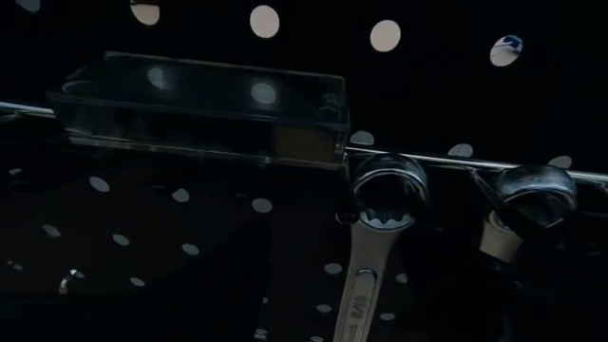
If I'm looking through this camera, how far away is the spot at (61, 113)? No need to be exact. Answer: about 3 inches
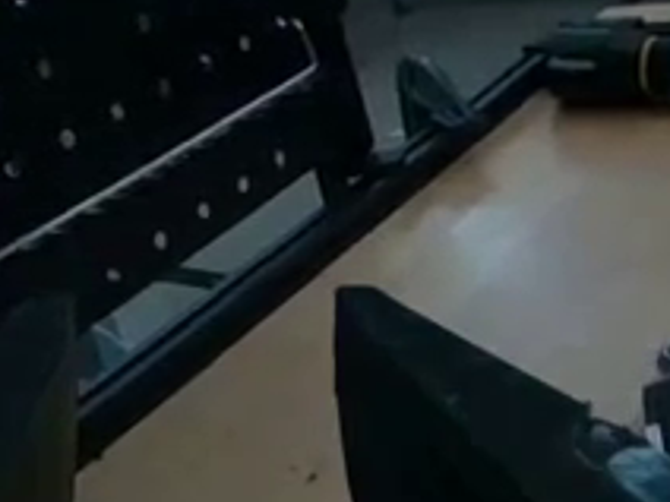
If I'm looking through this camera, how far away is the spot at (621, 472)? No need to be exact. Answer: about 3 inches
